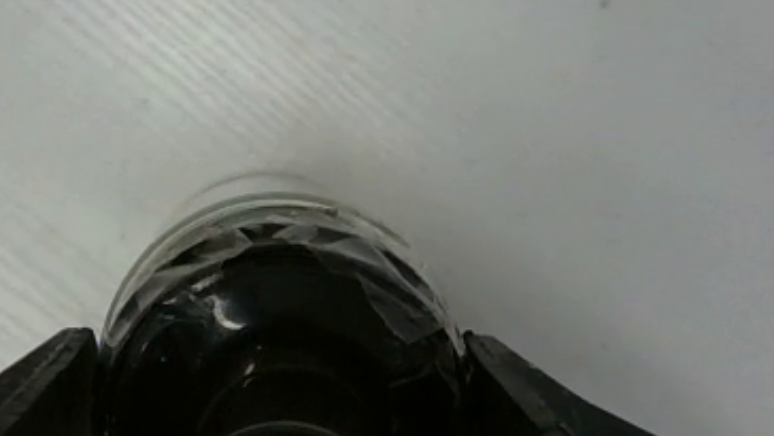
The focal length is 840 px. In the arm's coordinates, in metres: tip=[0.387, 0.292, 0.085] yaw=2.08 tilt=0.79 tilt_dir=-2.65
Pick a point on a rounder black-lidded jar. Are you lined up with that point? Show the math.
Rounder black-lidded jar: pixel (279, 424)
Going straight down, the gripper lands at: (275, 348)
Gap right in the picture: about 0.001 m
Gap up in the picture: about 0.003 m
Picture right, in the arm's axes = (cos(yaw), sin(yaw)) = (cos(2.08), sin(2.08)) = (-0.487, 0.873)
Picture up, in the arm's axes = (-sin(yaw), cos(yaw)) = (-0.873, -0.487)
Move = gap right * picture right + gap up * picture up = 0.001 * (-0.487, 0.873) + 0.003 * (-0.873, -0.487) = (-0.003, -0.001) m
Goal = tip + move = (0.387, 0.292) + (-0.003, -0.001) = (0.384, 0.291) m
Distance to move = sqrt((-0.003)^2 + (-0.001)^2) = 0.003 m
Lined up (within 0.02 m)? 0.003 < 0.02, so yes
